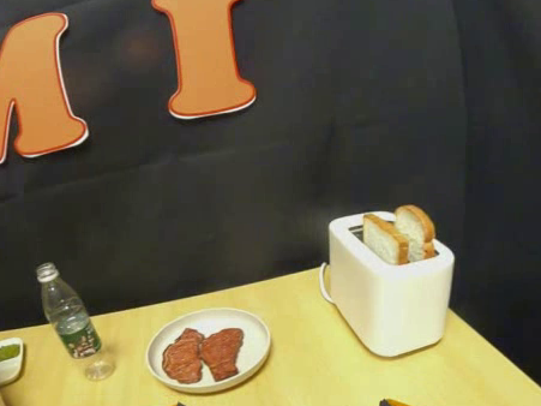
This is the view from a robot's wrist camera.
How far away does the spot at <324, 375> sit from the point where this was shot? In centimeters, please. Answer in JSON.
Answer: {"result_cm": 46.8}
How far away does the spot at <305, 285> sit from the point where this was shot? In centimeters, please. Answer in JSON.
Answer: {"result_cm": 72.4}
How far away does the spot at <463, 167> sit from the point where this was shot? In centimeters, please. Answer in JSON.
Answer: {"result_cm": 81.3}
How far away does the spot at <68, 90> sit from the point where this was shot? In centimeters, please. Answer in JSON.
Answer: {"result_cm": 60.2}
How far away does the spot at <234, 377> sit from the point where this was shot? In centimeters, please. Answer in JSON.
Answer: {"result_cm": 46.3}
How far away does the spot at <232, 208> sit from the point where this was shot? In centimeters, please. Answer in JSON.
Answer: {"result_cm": 74.5}
